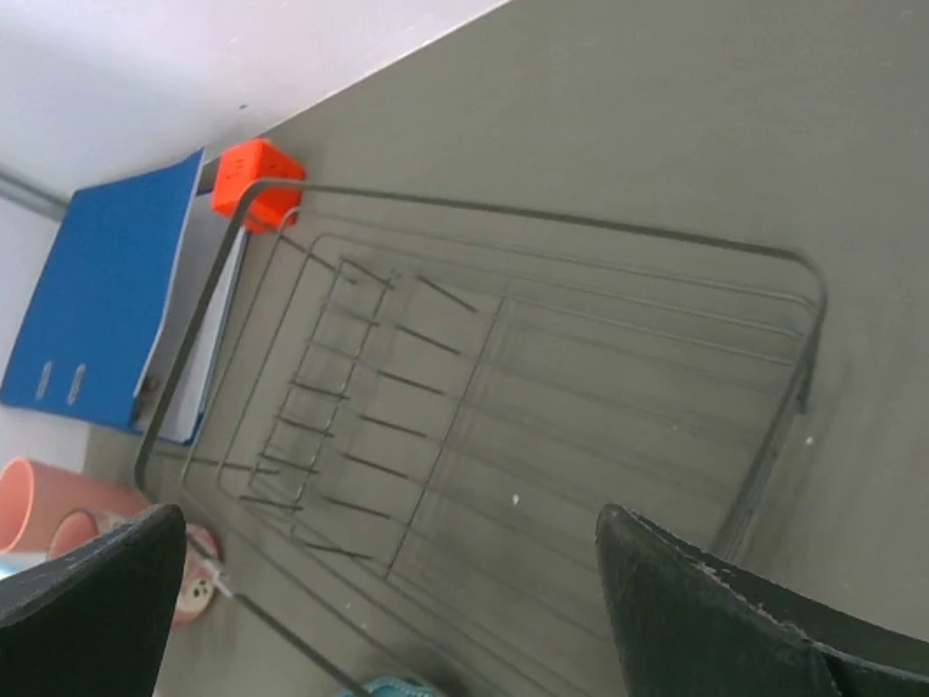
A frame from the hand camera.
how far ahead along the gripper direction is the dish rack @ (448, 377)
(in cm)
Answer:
Roughly 26.5 cm.
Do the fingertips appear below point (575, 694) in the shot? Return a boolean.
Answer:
False.
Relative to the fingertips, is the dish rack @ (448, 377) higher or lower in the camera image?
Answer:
Higher.
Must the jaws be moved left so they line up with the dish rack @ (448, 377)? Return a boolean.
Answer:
false
